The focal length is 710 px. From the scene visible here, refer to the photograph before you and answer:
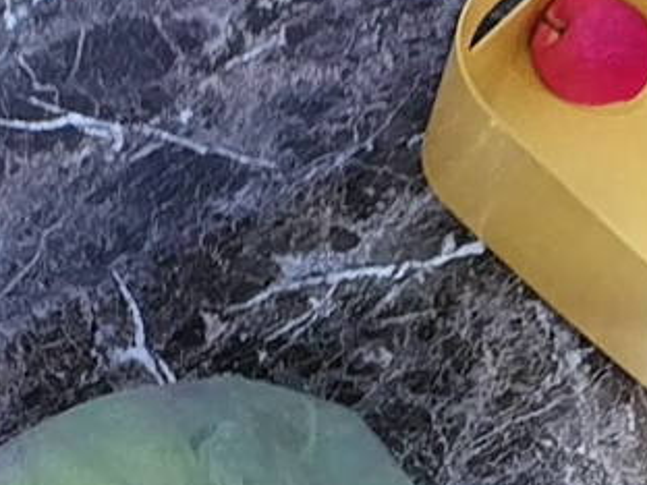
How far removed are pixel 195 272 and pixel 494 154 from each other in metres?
0.165

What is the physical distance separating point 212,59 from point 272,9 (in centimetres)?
5.4

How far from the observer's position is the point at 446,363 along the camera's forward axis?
372mm

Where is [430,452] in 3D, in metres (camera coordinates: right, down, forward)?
(0.055, 0.108, 0.353)

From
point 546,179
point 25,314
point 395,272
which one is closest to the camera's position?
point 546,179

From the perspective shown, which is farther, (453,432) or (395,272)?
(395,272)

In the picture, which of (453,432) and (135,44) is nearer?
(453,432)

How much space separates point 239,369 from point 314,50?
7.92 inches

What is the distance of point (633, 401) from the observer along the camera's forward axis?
1.239 ft

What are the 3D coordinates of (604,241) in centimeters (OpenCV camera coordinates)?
(11.9, -0.2, 28.8)

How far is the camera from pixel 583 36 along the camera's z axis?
1.280 feet

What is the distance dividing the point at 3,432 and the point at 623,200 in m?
0.383

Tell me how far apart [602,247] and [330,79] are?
0.203 meters

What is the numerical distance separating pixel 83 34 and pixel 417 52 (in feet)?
0.687

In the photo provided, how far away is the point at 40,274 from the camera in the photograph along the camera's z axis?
1.188ft

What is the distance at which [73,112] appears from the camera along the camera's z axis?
398mm

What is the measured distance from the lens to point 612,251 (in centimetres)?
28.9

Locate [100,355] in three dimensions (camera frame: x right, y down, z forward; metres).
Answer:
(-0.115, 0.056, 0.351)

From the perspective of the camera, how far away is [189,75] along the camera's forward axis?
0.415m

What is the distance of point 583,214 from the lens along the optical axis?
0.287 m

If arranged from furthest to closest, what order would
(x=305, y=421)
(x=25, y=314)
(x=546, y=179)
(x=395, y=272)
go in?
(x=395, y=272)
(x=25, y=314)
(x=305, y=421)
(x=546, y=179)

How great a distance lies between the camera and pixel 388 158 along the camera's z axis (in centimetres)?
41.2
